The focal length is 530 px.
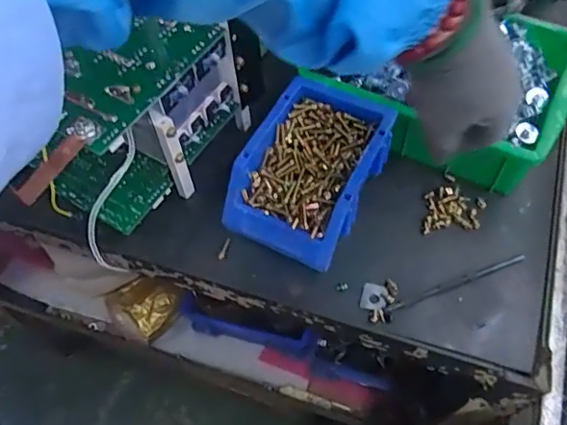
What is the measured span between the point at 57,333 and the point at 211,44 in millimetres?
970

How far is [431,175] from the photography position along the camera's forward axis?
520 mm

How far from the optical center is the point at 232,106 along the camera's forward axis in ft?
1.714

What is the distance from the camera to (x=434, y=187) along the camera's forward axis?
51.4cm

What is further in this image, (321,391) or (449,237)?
(321,391)

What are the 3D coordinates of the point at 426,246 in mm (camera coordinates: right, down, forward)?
(132, 31, 487)

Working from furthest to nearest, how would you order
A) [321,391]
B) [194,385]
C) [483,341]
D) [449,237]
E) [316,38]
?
1. [194,385]
2. [321,391]
3. [449,237]
4. [483,341]
5. [316,38]

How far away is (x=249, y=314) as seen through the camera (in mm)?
772

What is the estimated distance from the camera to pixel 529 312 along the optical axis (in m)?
0.449

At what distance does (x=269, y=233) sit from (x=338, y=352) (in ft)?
1.336

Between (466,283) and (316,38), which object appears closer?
(316,38)

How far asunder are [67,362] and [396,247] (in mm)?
958

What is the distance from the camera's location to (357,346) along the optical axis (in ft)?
2.611

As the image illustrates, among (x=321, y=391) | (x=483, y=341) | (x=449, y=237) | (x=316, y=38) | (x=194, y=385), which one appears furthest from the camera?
(x=194, y=385)

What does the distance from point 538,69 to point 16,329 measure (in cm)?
117.0

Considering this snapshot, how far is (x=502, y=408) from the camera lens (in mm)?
473

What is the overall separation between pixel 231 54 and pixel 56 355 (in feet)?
3.169

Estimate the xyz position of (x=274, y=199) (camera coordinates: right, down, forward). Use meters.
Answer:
(-0.007, -0.011, 0.468)

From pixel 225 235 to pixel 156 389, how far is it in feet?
2.557

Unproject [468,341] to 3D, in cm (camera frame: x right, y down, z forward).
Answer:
(15.2, 10.6, 43.5)

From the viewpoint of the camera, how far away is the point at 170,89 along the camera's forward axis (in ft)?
1.393

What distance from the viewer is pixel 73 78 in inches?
16.87
